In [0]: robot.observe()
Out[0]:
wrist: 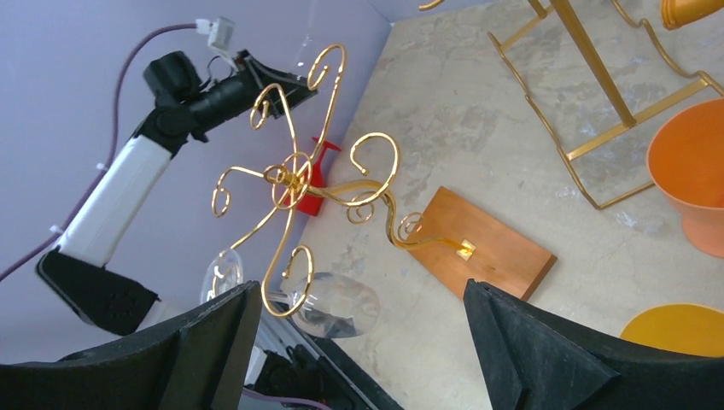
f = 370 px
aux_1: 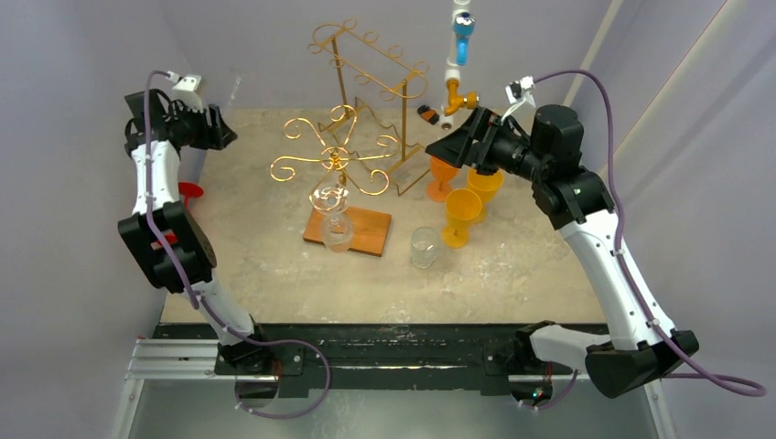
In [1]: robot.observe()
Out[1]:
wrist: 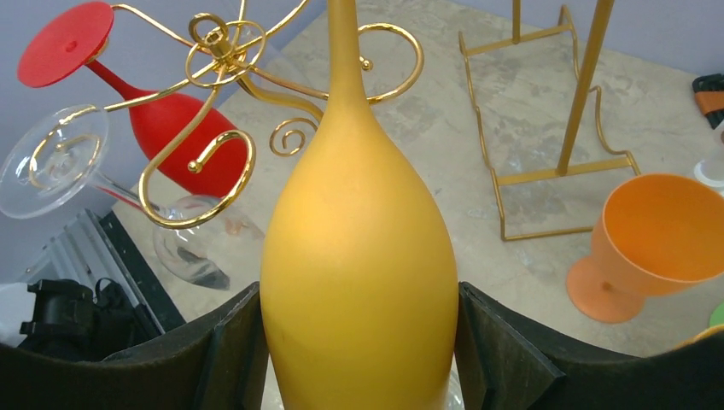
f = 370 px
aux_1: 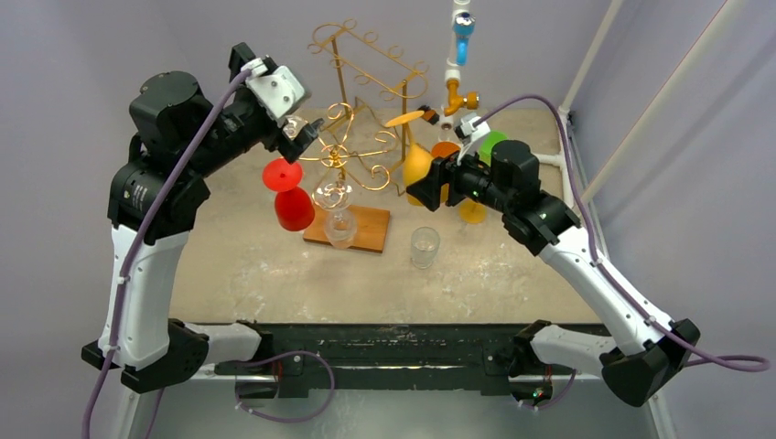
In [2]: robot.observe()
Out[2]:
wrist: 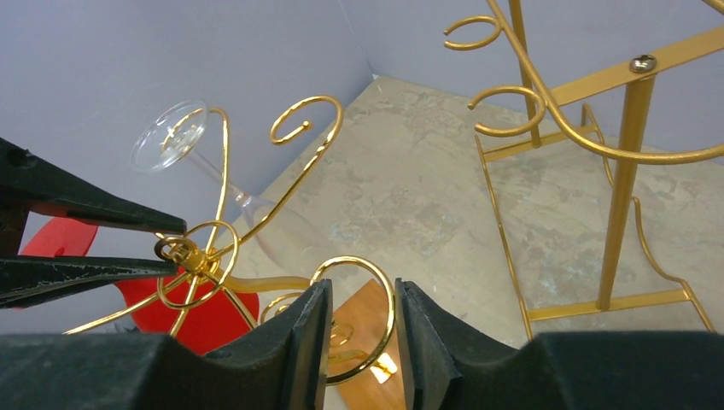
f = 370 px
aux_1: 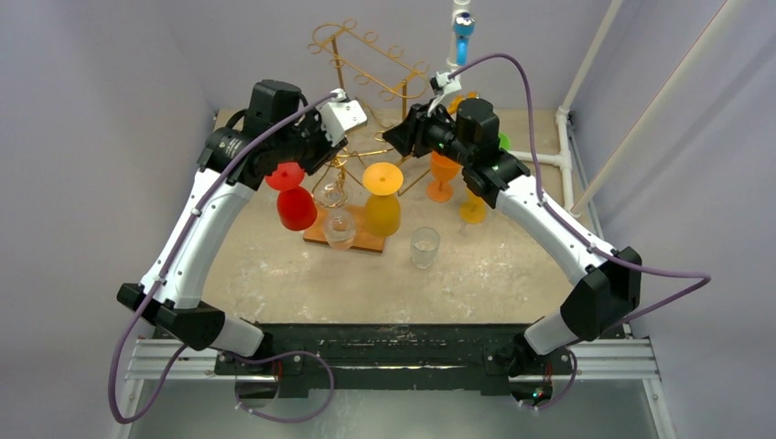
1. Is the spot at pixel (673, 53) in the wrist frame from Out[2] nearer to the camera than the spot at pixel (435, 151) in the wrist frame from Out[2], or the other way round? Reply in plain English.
Closer: the spot at pixel (673, 53) in the wrist frame from Out[2]
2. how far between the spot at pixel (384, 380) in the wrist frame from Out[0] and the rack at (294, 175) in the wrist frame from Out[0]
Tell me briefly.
approx 405 mm
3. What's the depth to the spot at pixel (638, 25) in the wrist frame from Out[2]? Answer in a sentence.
It's roughly 393 mm from the lens.
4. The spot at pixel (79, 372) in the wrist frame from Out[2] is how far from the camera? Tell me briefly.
Estimated at 31 mm.
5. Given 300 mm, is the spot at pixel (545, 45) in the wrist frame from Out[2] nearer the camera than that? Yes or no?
no
